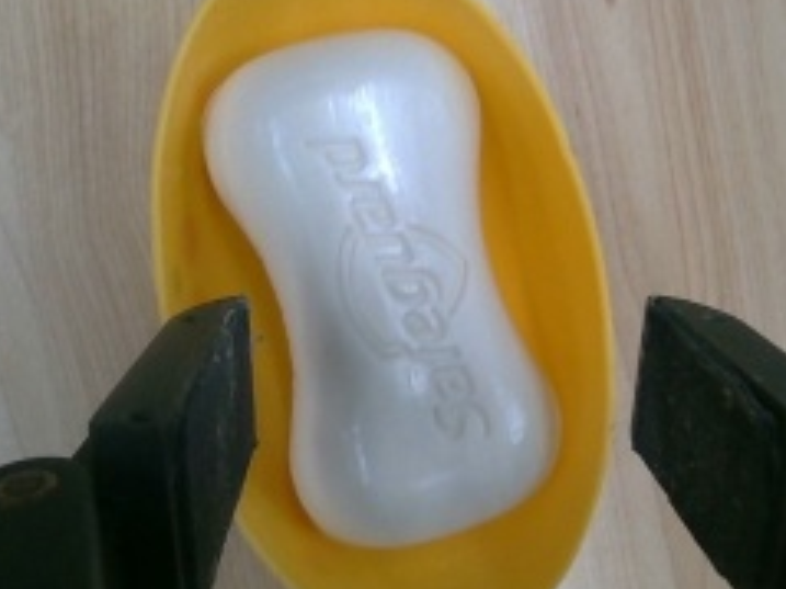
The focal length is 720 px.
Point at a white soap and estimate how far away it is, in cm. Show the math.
Position in the image: (386, 278)
Edges: (316, 40), (444, 534)
Size in the image = sqrt((444 - 316)**2 + (534 - 40)**2) = 510 px
Actual size ~ 9.0 cm
Distance from the camera = focal length * actual size / size in the image = 720 * 9.0 / 510 = 12.7 cm
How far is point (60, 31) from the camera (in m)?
0.172
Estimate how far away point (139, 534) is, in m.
0.069
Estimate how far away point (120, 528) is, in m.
0.069
